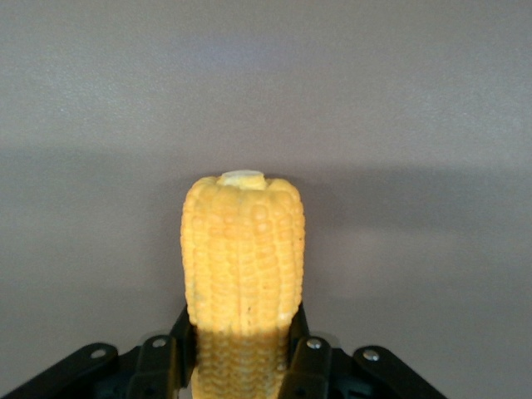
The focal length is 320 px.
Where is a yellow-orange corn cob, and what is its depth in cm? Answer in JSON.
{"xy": [243, 224], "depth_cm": 11.4}
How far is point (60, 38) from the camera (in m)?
0.14
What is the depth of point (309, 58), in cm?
14.4
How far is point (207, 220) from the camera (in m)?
0.12
